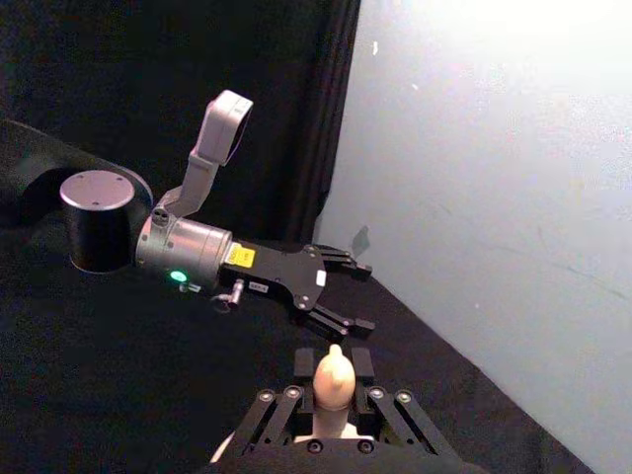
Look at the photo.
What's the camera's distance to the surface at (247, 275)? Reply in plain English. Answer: The surface at (247, 275) has a depth from the camera of 14.0 inches.
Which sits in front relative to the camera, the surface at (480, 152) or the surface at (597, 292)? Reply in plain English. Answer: Between the surface at (480, 152) and the surface at (597, 292), the lens is nearest to the surface at (597, 292).
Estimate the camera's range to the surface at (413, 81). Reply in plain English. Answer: The distance from the camera to the surface at (413, 81) is 28.4 inches.
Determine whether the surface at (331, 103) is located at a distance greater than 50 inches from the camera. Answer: No.
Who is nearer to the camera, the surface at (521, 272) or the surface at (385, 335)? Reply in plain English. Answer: Out of the surface at (521, 272) and the surface at (385, 335), closest to the camera is the surface at (521, 272).
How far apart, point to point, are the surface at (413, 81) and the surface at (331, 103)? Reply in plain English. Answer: In the real scene, the surface at (413, 81) and the surface at (331, 103) are separated by 10.6 inches, point to point.
